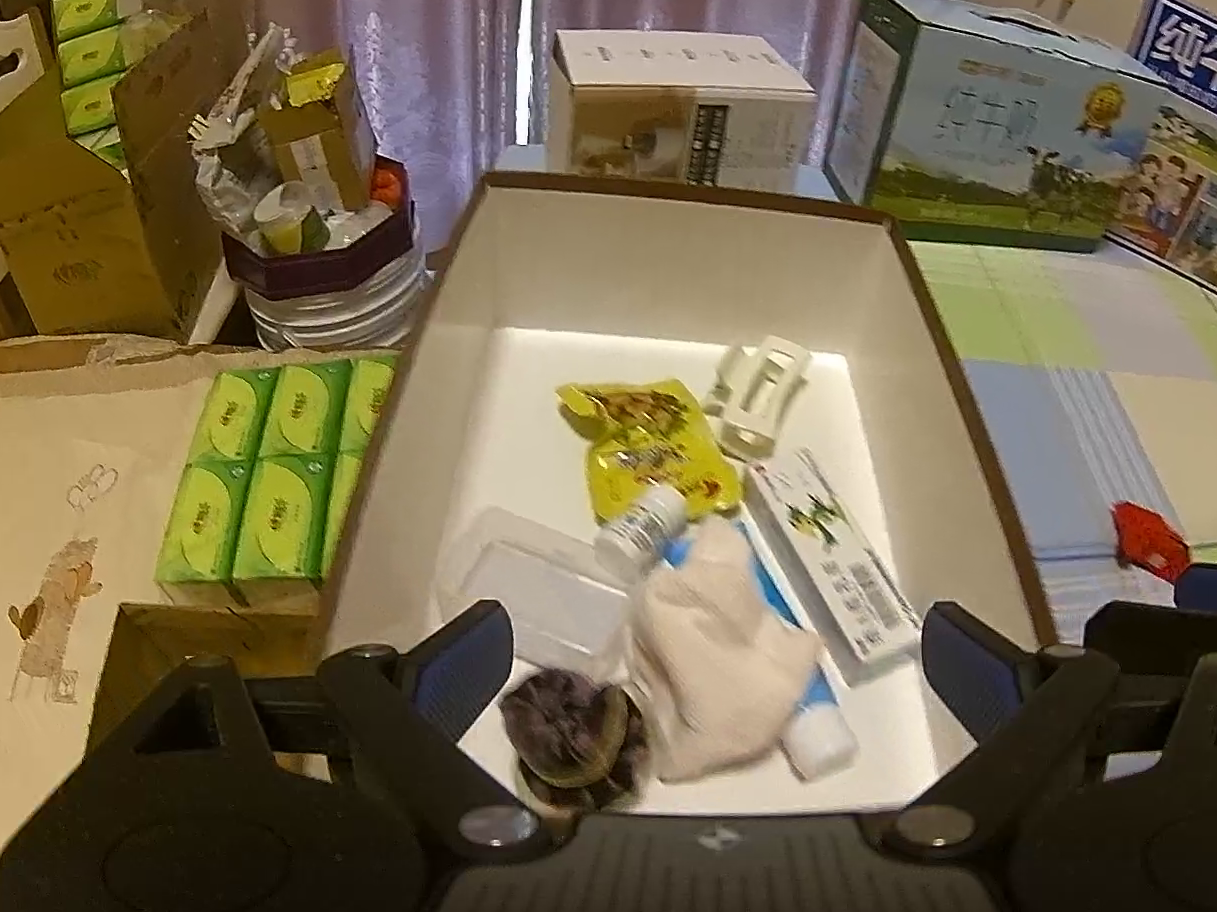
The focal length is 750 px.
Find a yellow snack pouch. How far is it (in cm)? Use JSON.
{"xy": [651, 434], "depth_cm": 40.0}
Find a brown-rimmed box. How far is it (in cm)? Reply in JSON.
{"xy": [568, 281], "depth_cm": 44.3}
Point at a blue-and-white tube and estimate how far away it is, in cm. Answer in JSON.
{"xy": [818, 741], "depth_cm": 28.7}
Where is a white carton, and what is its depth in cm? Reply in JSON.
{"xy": [640, 105], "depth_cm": 47.5}
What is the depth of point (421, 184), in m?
1.48
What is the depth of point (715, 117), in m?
0.50
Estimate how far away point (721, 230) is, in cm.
42.2
